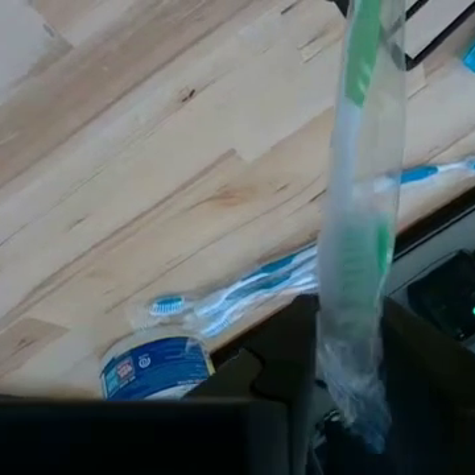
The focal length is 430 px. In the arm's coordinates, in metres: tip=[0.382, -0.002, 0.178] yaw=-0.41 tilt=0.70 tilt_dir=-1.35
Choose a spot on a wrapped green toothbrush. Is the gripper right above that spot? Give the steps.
Wrapped green toothbrush: pixel (364, 213)
Going straight down, the gripper lands at: (157, 10)
Offset right in the picture ≈ 0.007 m
Offset up in the picture ≈ 0.026 m (measured parallel to the ground, though from here the point appears below the landing spot)
Picture right, in the arm's axes = (cos(yaw), sin(yaw)) = (cos(-0.41), sin(-0.41)) = (0.917, -0.399)
Picture up, in the arm's axes = (-sin(yaw), cos(yaw)) = (0.399, 0.917)
Move = offset right × picture right + offset up × picture up = 0.007 × (0.917, -0.399) + 0.026 × (0.399, 0.917) = (0.017, 0.021) m
Target = tip + move = (0.382, -0.002) + (0.017, 0.021) = (0.399, 0.019) m
Length of the move = √(0.017² + 0.021²) = 0.027 m
Lined up (within 0.02 m)? 0.027 ≥ 0.02, so no
